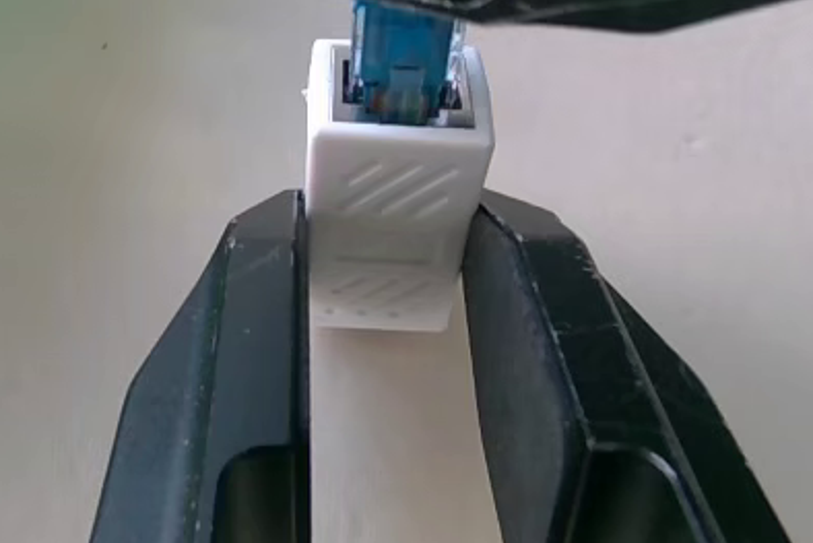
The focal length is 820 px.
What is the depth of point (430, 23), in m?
0.078
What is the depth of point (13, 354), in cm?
10.9
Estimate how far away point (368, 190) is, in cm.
8.8
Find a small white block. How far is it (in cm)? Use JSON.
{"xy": [391, 188], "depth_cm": 8.8}
